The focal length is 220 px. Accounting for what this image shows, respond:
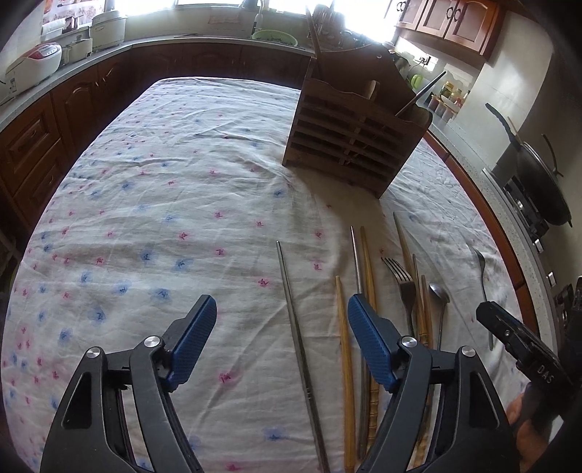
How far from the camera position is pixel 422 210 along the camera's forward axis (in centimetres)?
29.8

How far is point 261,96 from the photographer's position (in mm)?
402

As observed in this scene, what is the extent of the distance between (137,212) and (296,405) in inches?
8.24

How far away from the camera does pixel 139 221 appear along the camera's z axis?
0.18 meters

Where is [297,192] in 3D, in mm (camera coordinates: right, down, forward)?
(19, -51, 245)

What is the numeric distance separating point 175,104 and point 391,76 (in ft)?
1.16

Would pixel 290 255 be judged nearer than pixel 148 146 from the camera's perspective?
Yes

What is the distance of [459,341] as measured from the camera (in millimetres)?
176

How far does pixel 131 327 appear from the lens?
0.413ft

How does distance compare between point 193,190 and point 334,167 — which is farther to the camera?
point 334,167

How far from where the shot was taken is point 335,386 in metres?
0.14

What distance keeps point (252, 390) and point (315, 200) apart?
0.19 metres

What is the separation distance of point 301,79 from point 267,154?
120.0 centimetres

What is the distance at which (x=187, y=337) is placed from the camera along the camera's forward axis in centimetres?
7.6

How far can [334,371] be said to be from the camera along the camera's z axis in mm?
143

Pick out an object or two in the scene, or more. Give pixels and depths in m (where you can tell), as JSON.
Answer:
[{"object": "wooden utensil holder", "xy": [358, 135], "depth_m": 0.221}, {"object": "wok", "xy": [538, 182]}, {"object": "fork", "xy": [402, 284], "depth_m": 0.190}, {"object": "metal chopstick", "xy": [295, 328], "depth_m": 0.158}, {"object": "flowered tablecloth", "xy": [164, 189], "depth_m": 0.204}, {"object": "spoon", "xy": [439, 295], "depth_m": 0.203}]

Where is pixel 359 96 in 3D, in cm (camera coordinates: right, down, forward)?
(8.2, -14.5, 18.5)

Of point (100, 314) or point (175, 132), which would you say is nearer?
point (100, 314)
